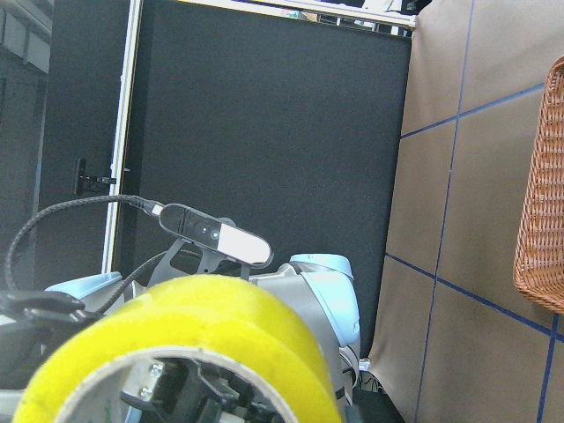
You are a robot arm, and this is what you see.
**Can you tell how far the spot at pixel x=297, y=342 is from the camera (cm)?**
12.6 cm

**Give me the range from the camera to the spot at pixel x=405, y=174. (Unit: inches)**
51.2 in

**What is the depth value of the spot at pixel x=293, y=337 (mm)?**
127 mm

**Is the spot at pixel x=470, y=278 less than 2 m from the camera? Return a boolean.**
true

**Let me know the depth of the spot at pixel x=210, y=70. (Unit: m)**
1.374 m

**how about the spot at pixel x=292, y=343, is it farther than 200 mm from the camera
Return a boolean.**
false

